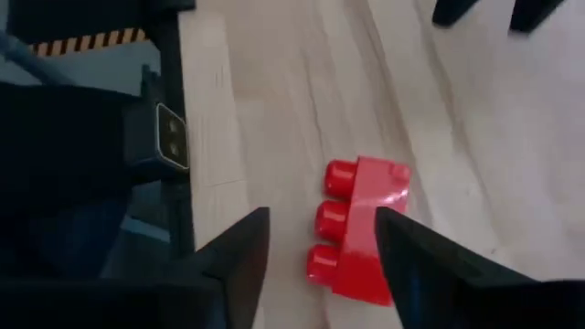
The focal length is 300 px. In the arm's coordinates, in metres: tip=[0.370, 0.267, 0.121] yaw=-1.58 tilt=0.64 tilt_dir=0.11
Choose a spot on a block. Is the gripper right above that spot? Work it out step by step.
Block: at (360, 228)
Going straight down, the gripper lands at: (322, 232)
Error right in the image ≈ 0.026 m
Error up in the image ≈ 0.001 m
Image right, in the arm's axes = (cos(yaw), sin(yaw)) = (cos(-1.58), sin(-1.58)) = (-0.009, -1.000)
Image up, in the arm's axes = (-sin(yaw), cos(yaw)) = (1.000, -0.009)
Move = error right × image right + error up × image up = 0.026 × (-0.009, -1.000) + 0.001 × (1.000, -0.009) = (0.001, -0.026) m
Goal = tip + move = (0.370, 0.267) + (0.001, -0.026) = (0.371, 0.241) m
Length of the move = √(0.001² + (-0.026)²) = 0.026 m
Lined up (within 0.02 m)? 0.026 ≥ 0.02, so no
